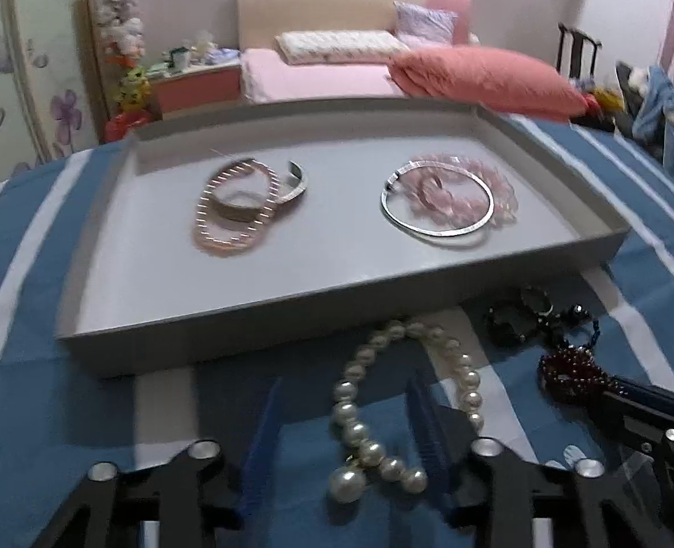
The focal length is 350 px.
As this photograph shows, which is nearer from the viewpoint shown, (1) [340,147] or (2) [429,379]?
(2) [429,379]

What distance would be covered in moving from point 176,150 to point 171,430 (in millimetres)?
219

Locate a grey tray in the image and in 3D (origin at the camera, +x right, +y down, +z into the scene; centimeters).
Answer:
(289, 315), at (-1.8, 1.5, 13.0)

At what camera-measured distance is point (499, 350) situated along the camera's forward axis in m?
0.152

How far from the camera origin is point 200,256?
18.3 centimetres

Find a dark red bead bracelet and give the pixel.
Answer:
[573, 375]

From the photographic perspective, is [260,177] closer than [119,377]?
No

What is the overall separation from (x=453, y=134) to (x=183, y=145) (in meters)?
0.242

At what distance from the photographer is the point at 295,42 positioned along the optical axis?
1517mm

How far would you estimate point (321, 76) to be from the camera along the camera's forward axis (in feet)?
4.469

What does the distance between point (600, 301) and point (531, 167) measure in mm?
138

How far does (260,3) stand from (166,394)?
2111mm

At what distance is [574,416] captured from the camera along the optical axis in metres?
0.127

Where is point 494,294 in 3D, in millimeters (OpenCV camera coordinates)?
(81, 10, 170)

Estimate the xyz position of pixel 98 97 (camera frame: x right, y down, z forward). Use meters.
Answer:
(-1.388, -1.043, 1.527)

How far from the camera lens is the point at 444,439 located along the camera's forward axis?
8.0cm

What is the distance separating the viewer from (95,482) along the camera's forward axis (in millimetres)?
56

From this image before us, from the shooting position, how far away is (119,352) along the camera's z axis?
0.387 ft

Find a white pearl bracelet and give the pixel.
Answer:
(404, 396)

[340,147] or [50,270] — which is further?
[340,147]
